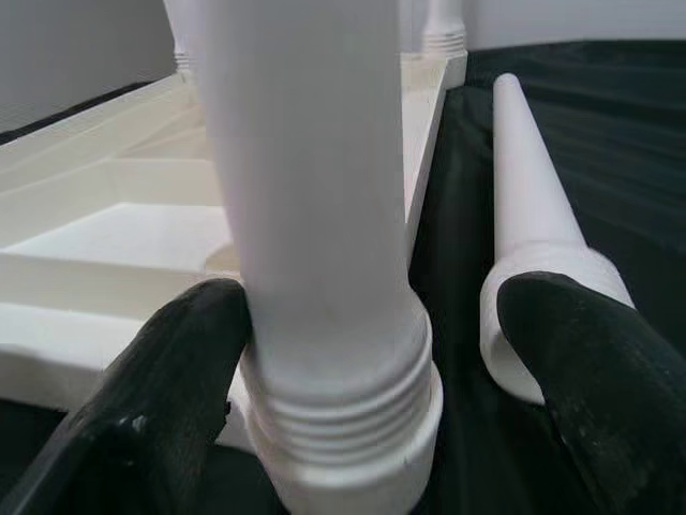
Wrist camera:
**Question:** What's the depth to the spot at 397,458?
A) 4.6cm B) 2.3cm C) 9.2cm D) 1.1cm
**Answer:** C

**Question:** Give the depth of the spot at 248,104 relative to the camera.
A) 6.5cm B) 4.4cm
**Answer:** A

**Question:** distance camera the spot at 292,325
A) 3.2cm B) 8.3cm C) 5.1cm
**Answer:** B

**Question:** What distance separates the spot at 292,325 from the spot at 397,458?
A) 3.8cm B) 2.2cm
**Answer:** A

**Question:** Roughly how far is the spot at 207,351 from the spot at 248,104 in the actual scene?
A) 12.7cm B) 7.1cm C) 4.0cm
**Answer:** C

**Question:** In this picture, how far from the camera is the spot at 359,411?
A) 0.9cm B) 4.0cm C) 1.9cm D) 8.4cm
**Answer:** D

